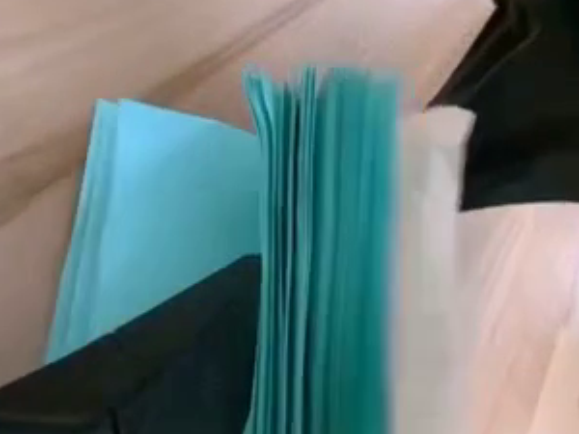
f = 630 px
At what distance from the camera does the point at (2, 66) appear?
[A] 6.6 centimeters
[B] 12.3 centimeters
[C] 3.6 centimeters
B

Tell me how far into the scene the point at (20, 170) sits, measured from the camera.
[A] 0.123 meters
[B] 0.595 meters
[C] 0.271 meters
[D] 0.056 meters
A

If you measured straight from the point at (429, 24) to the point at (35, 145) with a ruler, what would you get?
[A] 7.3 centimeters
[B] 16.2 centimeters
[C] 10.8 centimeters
B

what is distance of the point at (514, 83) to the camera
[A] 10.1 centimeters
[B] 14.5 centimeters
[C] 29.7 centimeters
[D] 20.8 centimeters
B

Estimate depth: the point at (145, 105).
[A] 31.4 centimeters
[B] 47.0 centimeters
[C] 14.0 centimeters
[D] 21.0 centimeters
C

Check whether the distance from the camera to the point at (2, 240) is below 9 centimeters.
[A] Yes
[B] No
B

